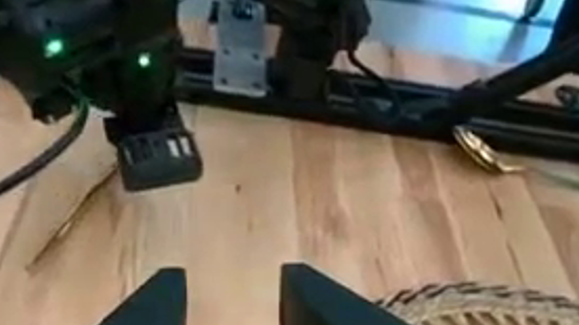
**Question:** From where this photo was taken, how far away is point (210, 275) in inches? Round it. Number only.
**Answer:** 19

**Question:** What's the camera's distance to point (561, 91) in inches? Round it. Number only.
**Answer:** 33

**Question:** what is distance of point (95, 1) to the camera
Report lengths in inches. Round it. Number only.
**Answer:** 15

**Question:** Relative to the camera, is point (414, 231) farther off than point (68, 80)?
**Answer:** yes

**Question:** From the camera, how far is point (342, 261) in inches? Round it. Number only.
**Answer:** 21

**Question:** need distance point (68, 80) to point (561, 91)
Report lengths in inches. Round it. Number only.
**Answer:** 24

**Question:** Find the depth of point (363, 24). Report lengths in inches. Round it. Number only.
**Answer:** 24

